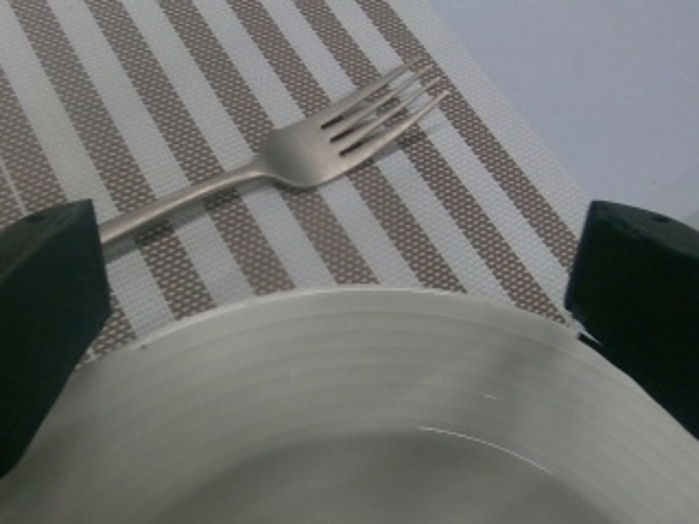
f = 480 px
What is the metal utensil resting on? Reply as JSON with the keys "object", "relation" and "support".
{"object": "fork", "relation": "on", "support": "striped placemat"}

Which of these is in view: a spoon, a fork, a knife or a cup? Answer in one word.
Fork

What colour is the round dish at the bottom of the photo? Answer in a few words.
White or light grey

How far from the camera would you say the point at <140, 363> is?
8.9 cm

Tell me how far into the scene the striped placemat at <9, 121> sits, measured from the camera.
13.8 cm

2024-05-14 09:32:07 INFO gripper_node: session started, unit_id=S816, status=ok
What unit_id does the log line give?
The unit_id in the log line is S816.

